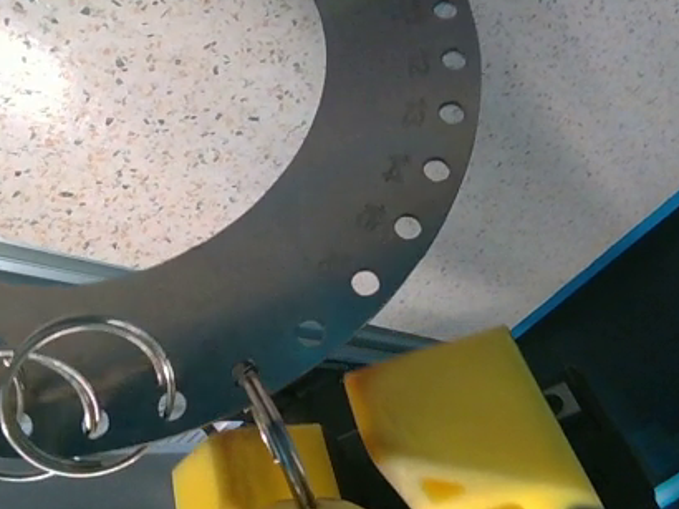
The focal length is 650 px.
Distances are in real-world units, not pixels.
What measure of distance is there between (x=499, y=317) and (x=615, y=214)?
0.465 ft

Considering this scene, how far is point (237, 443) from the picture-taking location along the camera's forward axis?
0.359 feet

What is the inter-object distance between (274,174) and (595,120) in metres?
0.243

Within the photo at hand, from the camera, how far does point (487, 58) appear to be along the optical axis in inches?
13.35

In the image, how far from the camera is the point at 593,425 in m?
0.163

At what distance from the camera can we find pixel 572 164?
0.477 metres

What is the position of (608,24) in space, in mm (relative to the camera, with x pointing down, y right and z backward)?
(-126, 147, -370)

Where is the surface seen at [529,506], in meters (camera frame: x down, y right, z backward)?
(0.041, 0.031, -0.104)

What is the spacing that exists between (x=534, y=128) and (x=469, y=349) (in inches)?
12.84

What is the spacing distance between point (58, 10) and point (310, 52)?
103 millimetres

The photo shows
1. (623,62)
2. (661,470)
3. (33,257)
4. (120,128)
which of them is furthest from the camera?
(661,470)

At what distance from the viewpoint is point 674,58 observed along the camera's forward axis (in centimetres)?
43.7

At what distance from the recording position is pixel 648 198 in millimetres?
604

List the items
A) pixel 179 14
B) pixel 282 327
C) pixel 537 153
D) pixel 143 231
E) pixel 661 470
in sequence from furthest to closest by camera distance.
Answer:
pixel 661 470 → pixel 537 153 → pixel 143 231 → pixel 179 14 → pixel 282 327

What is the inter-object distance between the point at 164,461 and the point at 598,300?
1.599ft

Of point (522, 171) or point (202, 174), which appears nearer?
point (202, 174)

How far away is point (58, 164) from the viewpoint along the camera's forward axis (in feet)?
0.811

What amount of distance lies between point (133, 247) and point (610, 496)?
0.229 metres

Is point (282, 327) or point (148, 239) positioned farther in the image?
point (148, 239)

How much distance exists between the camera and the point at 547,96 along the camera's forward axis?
39.3cm

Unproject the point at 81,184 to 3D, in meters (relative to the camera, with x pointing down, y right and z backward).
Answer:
(-0.028, -0.105, -0.259)

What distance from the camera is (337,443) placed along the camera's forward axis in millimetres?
168
